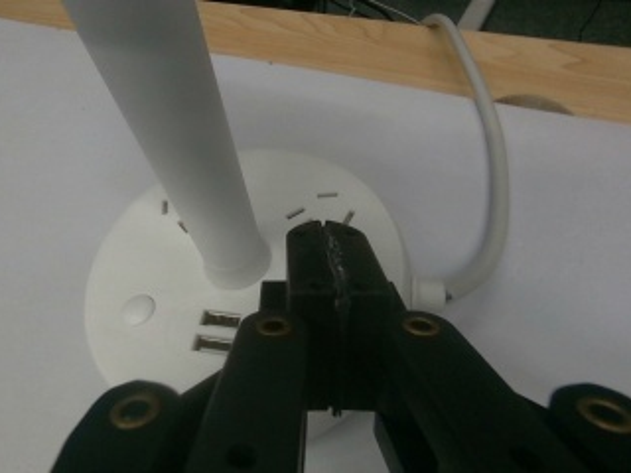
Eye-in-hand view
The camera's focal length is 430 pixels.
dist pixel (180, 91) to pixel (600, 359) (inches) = 6
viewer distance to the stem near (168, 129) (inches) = 4
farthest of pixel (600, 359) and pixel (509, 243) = pixel (509, 243)
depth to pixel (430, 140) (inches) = 9
